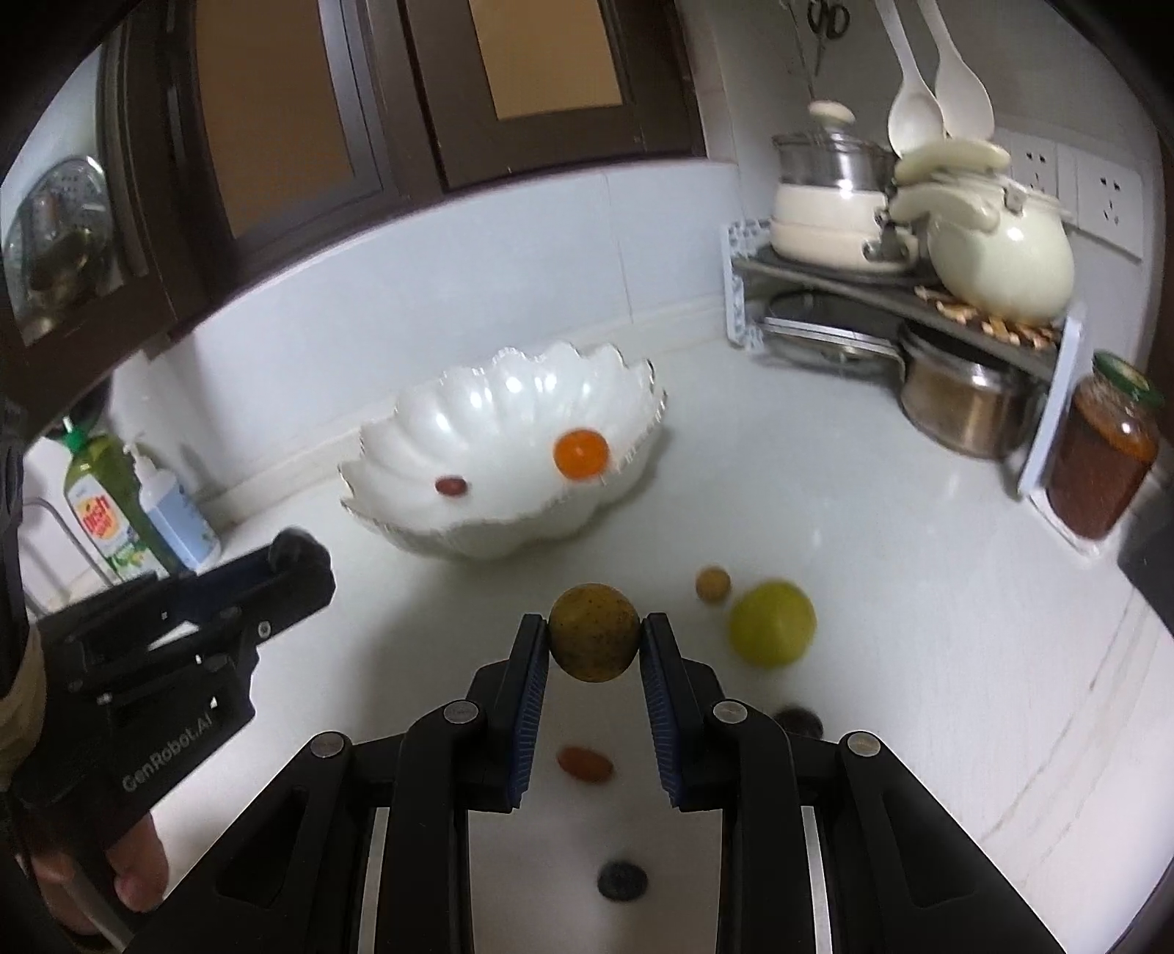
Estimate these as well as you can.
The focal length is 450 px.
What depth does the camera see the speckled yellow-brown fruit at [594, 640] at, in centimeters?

about 11.1 cm

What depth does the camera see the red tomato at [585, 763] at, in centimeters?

about 19.6 cm

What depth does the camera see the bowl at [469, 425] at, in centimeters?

about 46.2 cm

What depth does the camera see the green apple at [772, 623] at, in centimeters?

about 20.7 cm

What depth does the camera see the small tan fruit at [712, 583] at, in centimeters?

about 26.4 cm

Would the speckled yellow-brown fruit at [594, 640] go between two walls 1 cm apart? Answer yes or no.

no

